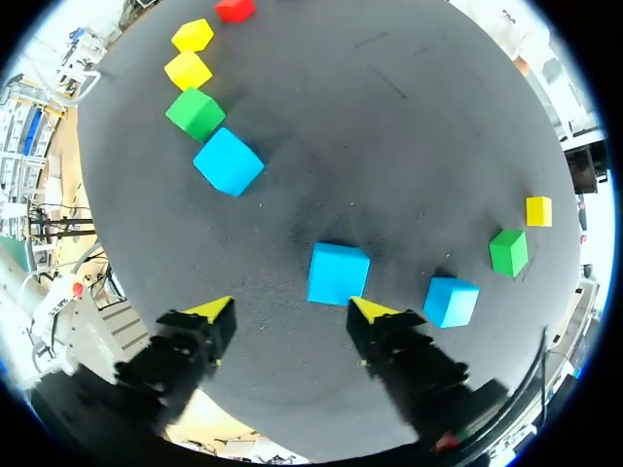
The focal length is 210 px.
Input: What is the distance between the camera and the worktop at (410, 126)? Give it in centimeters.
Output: 12.6
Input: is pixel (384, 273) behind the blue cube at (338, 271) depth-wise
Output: yes
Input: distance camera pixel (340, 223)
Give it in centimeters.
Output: 13.3
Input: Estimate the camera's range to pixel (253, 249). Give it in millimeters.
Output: 140
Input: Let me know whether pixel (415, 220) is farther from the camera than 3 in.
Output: yes
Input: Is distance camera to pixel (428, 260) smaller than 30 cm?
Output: yes
